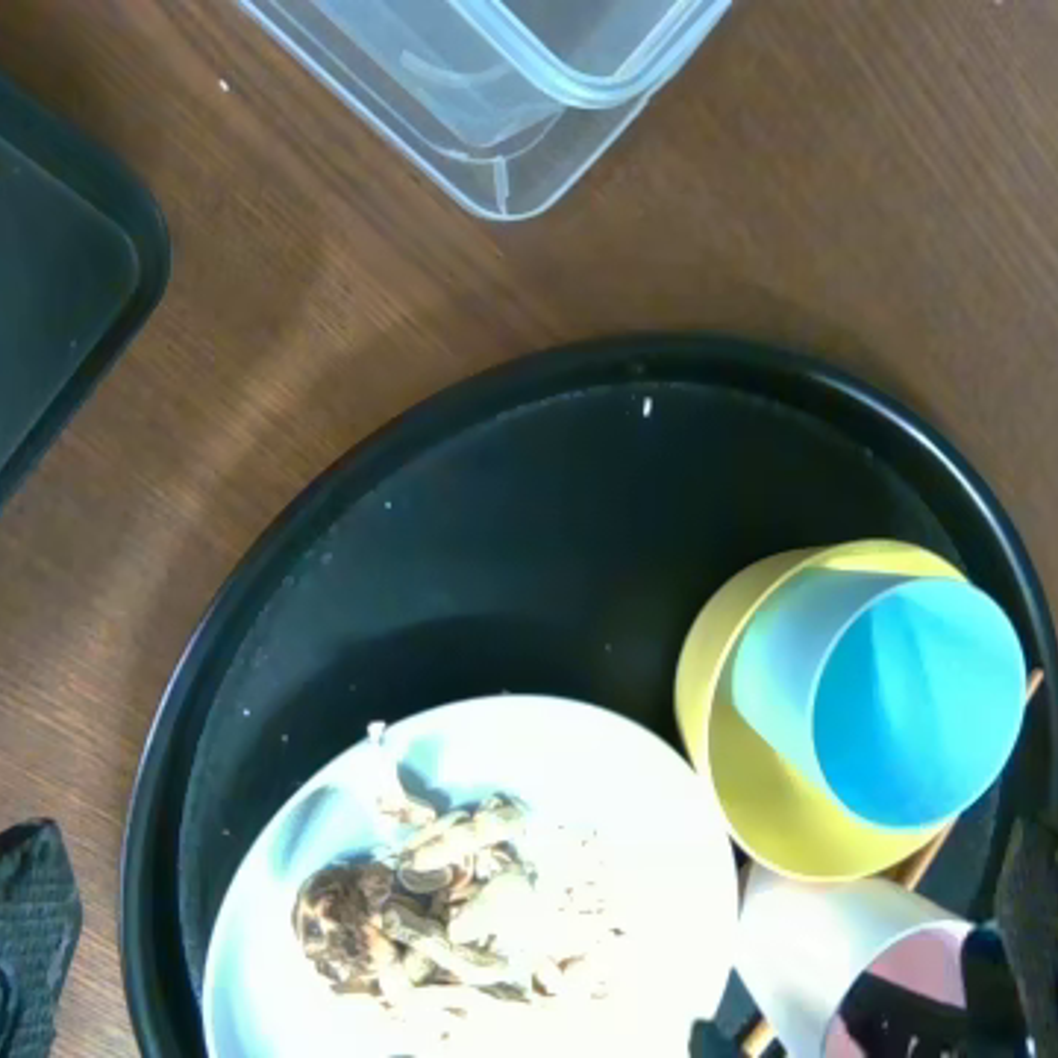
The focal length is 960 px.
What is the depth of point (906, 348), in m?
0.370
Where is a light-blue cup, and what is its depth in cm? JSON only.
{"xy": [915, 700], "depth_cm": 31.8}
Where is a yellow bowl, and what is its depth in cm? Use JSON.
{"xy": [745, 736], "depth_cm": 32.3}
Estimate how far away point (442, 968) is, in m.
0.326
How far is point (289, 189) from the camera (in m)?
0.289
